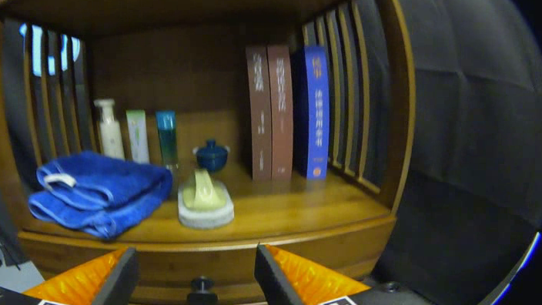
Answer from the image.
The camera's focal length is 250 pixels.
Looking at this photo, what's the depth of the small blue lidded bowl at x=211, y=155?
46.9 cm
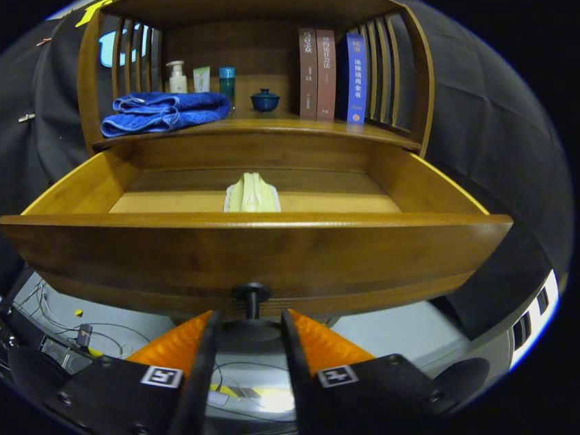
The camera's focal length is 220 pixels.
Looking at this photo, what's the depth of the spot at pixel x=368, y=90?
42.0 cm
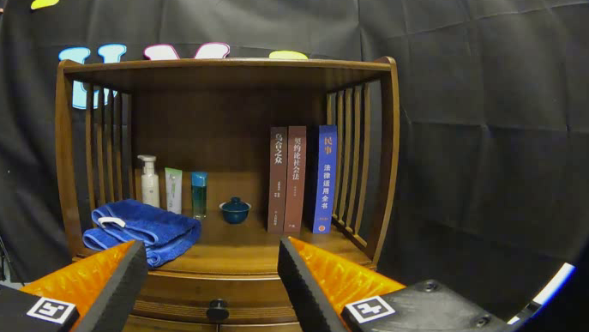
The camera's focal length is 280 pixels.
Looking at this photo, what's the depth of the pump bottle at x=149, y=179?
60.2 cm
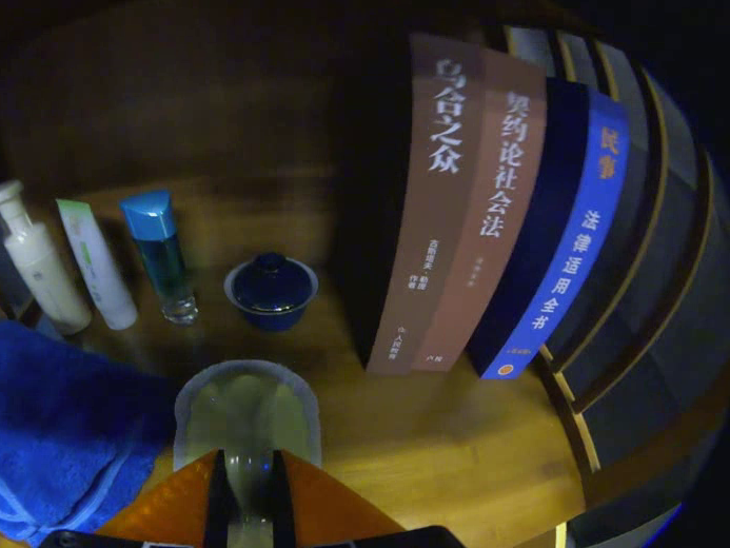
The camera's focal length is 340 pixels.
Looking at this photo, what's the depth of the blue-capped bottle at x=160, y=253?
22.4 cm
